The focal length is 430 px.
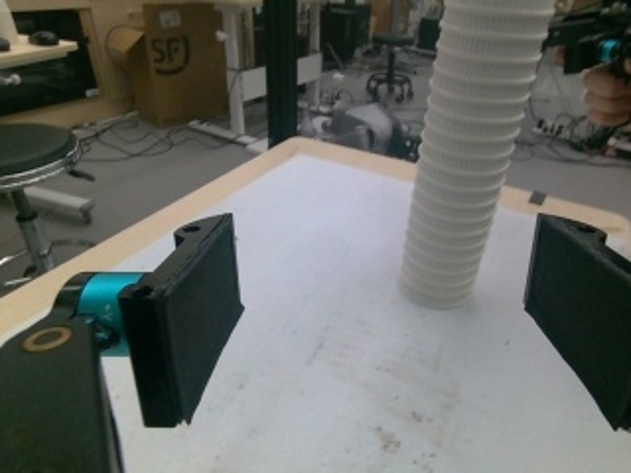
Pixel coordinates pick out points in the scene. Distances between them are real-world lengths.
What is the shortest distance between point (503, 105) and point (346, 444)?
272 millimetres

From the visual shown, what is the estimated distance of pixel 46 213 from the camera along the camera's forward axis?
5.763 feet

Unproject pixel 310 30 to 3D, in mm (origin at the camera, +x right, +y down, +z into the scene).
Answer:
(-28, -1349, 2802)

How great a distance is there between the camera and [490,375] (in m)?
0.350

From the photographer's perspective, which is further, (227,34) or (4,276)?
(227,34)

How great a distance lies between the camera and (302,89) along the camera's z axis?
9.816 feet

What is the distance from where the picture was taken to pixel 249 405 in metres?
0.329

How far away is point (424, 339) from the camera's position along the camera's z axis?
383mm

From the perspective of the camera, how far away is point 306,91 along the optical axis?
116.87 inches

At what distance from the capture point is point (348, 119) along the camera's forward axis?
2141 mm

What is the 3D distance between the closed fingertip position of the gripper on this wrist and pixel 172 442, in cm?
26.6

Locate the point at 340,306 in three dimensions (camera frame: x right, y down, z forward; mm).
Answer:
(25, 69, 421)

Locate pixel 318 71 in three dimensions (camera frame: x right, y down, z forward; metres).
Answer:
(0.025, -1.088, 2.829)

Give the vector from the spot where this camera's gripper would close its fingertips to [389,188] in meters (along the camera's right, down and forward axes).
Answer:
(0.095, -0.075, 0.532)

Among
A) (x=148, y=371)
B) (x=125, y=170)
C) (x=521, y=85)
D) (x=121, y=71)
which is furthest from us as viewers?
(x=121, y=71)

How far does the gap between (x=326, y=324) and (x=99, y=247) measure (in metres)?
0.286

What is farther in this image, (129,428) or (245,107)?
(245,107)

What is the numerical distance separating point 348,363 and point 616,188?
2.395 m

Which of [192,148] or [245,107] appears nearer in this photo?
[192,148]

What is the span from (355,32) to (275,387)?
4.351m

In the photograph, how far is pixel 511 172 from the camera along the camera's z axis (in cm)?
226.8

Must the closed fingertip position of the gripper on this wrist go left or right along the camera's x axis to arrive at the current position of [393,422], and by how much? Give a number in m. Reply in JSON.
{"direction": "right", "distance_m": 0.041}

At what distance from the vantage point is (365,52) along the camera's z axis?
4.264 m

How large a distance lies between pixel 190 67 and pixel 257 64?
44.7 centimetres

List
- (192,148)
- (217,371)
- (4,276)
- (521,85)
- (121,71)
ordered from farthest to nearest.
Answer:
(121,71) > (192,148) > (4,276) > (217,371) > (521,85)

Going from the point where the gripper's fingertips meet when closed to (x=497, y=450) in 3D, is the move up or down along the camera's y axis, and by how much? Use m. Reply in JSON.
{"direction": "down", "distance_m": 0.151}

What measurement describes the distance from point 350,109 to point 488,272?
6.027 feet
